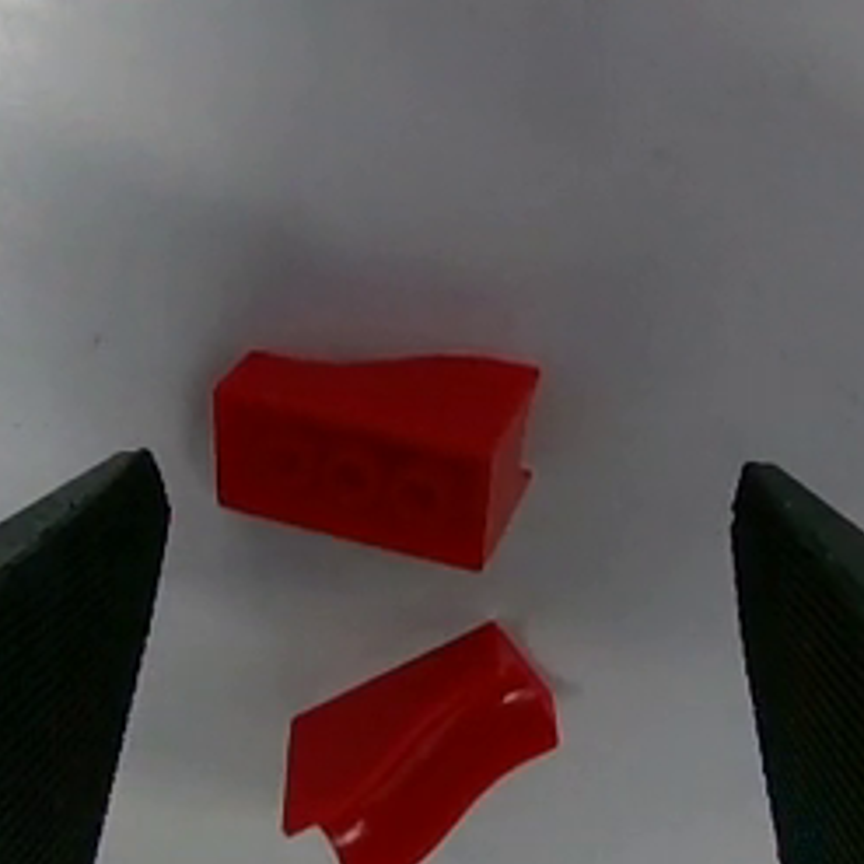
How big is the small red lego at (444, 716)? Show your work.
True size ≈ 3.3 cm
Endpoints: (313, 826), (520, 654)
Size in pixels = √((520 − 313)² + (826 − 654)²) = 269 px
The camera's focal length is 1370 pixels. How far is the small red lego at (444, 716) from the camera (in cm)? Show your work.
Distance from the camera = focal length × true size / size in pixels = 1370 × 3.3 / 269 = 16.8 cm
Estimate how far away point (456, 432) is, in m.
0.141
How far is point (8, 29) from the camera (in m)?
0.132
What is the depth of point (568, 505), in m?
0.163
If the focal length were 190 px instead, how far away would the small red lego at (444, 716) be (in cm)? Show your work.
Distance from the camera = focal length × true size / size in pixels = 190 × 3.3 / 269 = 2.3 cm
